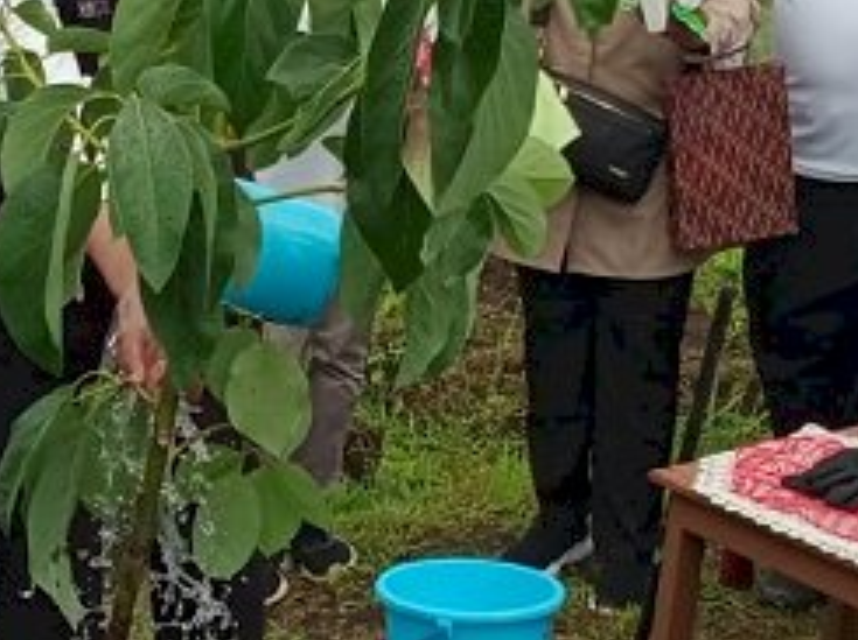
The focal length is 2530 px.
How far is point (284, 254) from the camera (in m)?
2.834
